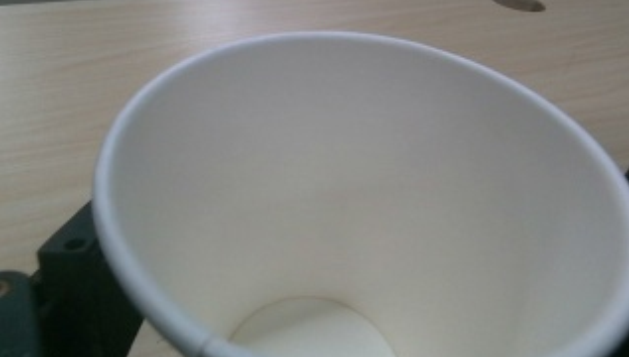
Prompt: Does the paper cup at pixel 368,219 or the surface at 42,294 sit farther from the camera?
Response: the paper cup at pixel 368,219

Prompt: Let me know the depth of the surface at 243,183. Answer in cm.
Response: 9.9 cm

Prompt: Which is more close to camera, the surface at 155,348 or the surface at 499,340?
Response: the surface at 499,340

